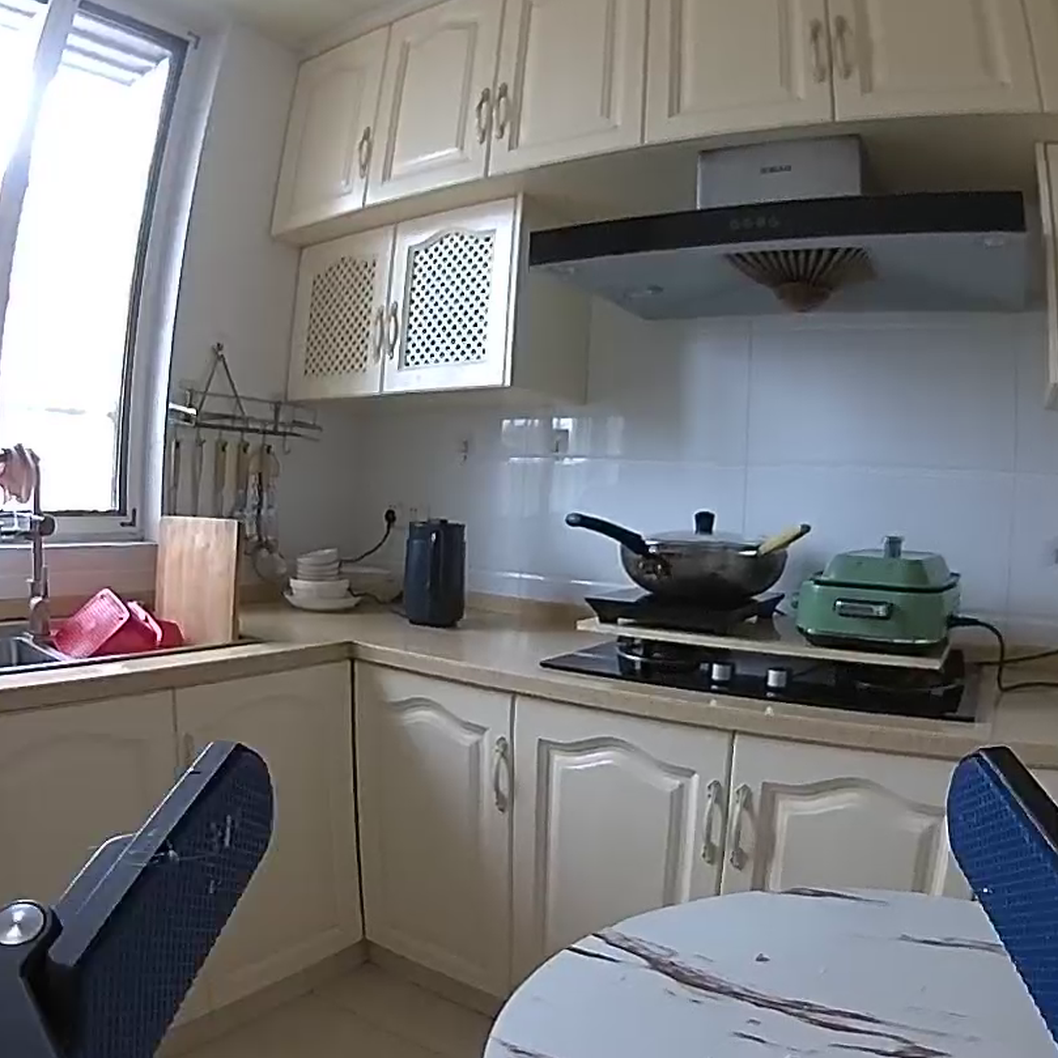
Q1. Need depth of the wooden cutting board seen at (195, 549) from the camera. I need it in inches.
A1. about 57.0in

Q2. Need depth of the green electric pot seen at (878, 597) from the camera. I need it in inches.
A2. about 45.1in

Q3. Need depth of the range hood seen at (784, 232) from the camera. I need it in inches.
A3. about 47.9in

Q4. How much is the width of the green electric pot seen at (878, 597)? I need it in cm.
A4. about 14.9cm

